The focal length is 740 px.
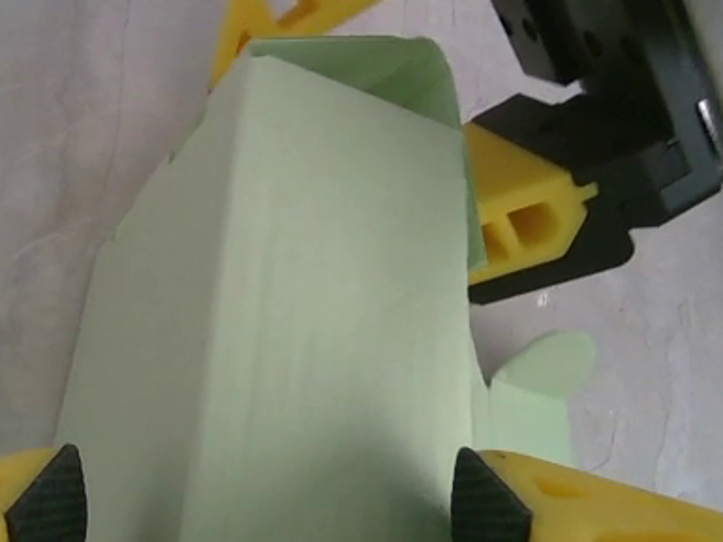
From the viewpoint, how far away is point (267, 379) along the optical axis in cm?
9.8

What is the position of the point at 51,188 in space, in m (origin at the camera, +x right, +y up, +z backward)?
(-0.084, 0.022, -0.191)

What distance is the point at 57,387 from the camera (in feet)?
0.579

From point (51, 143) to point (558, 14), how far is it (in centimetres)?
13.5

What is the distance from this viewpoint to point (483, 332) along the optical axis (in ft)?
0.900

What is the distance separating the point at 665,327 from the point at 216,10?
0.237 metres

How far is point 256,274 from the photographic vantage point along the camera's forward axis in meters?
0.101

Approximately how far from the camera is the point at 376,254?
0.115 m

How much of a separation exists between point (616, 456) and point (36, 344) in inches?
8.59

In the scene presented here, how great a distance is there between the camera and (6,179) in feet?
0.602

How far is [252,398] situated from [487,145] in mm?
110

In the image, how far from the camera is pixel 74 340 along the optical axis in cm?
18.3

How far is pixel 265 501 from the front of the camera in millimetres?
92

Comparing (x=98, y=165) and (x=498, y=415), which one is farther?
(x=498, y=415)

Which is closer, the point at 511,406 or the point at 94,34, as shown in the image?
the point at 94,34

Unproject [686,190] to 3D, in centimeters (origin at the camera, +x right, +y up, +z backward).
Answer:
(6.7, 1.7, -16.3)

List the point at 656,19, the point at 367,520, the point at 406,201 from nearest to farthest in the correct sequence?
the point at 367,520
the point at 406,201
the point at 656,19

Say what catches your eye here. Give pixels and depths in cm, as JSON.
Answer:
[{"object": "paper box", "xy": [312, 359], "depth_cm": 10.2}]
